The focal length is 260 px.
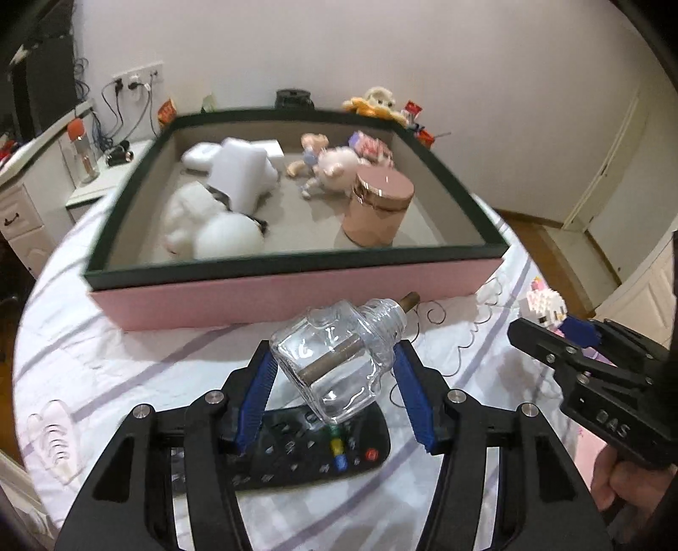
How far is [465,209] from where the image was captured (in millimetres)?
201

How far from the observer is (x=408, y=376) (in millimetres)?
89

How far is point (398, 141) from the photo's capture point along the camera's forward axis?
288 mm

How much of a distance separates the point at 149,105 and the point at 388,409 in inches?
47.61

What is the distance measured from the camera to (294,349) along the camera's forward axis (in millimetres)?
103

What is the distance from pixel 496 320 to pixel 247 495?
220 mm

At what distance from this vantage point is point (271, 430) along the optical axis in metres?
0.11

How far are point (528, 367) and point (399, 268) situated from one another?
0.15 metres

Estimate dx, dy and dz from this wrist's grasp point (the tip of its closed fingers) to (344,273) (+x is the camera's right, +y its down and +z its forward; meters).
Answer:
(0.007, -0.038, 0.005)

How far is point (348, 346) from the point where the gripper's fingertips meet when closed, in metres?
0.03

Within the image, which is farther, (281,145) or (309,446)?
(281,145)

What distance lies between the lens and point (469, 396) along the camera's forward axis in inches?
2.75

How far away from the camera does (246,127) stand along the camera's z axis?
0.25 metres

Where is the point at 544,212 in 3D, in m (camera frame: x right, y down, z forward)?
(1.996, -0.628, 1.794)

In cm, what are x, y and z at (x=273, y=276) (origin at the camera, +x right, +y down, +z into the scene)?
(-2.8, -0.1, 12.5)

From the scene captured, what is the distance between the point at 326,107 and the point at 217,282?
1.08 m

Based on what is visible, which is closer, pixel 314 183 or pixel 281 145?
pixel 314 183

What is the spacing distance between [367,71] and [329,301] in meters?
1.09

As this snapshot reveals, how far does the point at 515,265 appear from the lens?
0.24 meters

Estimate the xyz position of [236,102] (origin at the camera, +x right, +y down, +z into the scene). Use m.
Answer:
(-0.380, -0.698, 0.813)

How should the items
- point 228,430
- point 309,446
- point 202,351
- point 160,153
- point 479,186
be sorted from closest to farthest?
1. point 228,430
2. point 309,446
3. point 202,351
4. point 160,153
5. point 479,186

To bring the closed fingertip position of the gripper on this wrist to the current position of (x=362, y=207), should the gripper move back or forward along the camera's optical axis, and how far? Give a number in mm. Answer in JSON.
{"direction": "forward", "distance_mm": 51}

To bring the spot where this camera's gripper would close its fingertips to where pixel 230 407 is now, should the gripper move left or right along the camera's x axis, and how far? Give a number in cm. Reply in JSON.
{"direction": "left", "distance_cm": 3.2}

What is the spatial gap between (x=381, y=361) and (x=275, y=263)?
0.215 feet

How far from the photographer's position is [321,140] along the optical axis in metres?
0.21

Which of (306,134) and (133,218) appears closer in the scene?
(133,218)

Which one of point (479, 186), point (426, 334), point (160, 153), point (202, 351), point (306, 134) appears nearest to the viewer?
point (202, 351)
